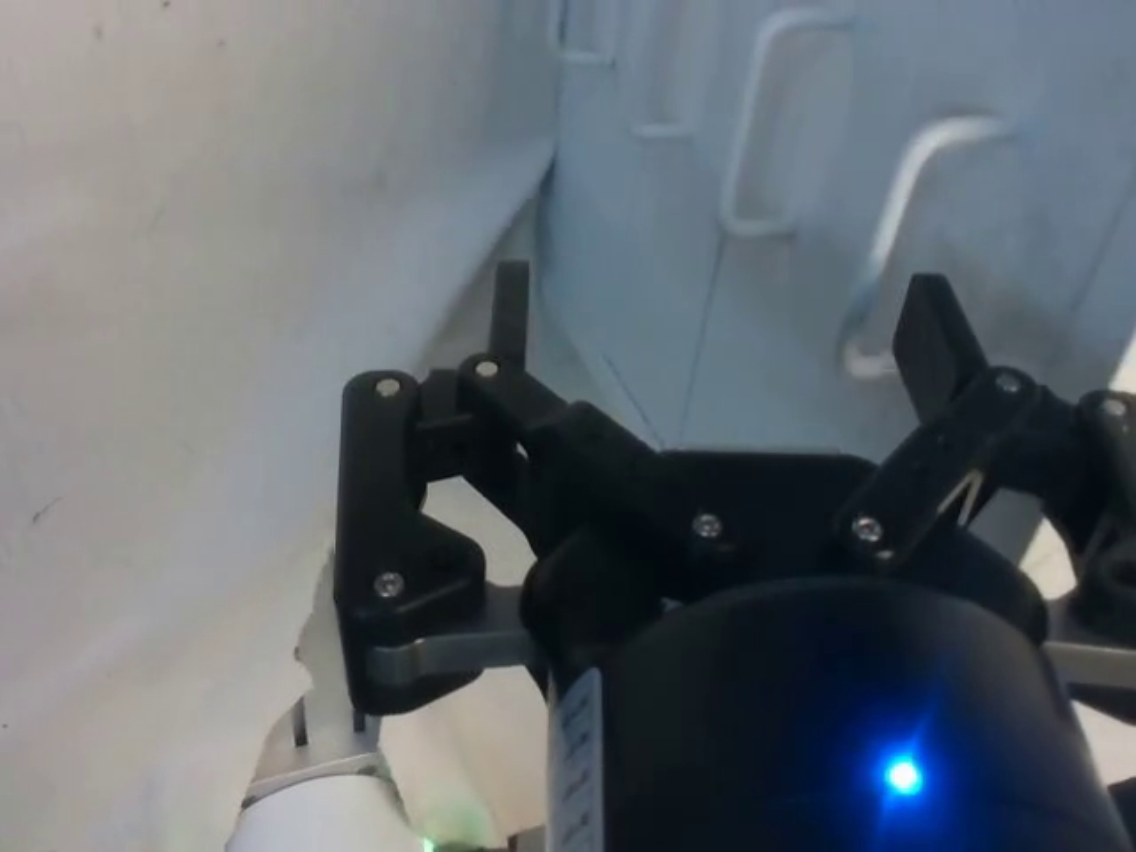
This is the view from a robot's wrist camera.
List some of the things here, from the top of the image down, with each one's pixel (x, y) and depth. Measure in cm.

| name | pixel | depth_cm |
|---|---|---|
| blue cabinet | [986, 144] | 24.7 |
| white sheet | [217, 215] | 49.4 |
| blue cabinet | [632, 249] | 45.5 |

